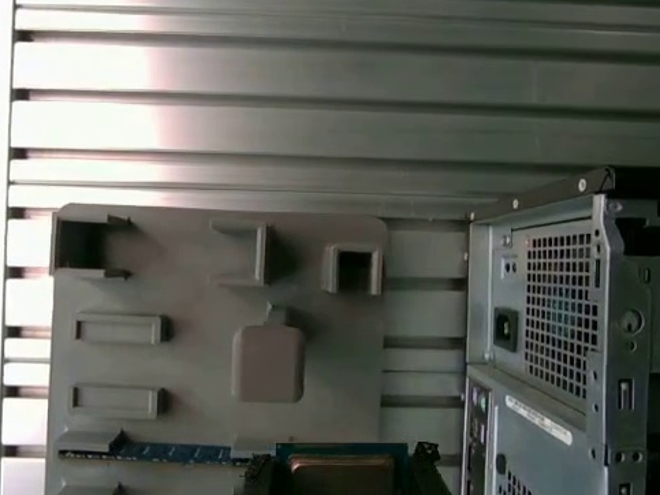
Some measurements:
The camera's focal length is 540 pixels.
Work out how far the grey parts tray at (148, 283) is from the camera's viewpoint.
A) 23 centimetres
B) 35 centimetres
B)
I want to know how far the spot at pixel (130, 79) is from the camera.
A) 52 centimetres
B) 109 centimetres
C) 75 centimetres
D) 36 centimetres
D)
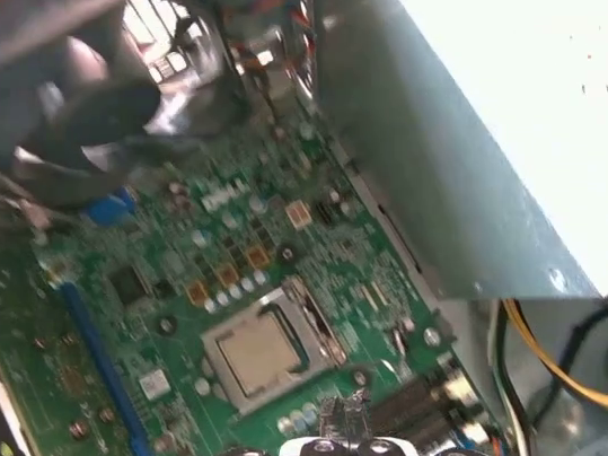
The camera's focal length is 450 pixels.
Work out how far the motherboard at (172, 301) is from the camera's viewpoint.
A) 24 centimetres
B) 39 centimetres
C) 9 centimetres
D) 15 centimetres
A)
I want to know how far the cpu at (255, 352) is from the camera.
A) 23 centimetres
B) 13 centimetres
A)
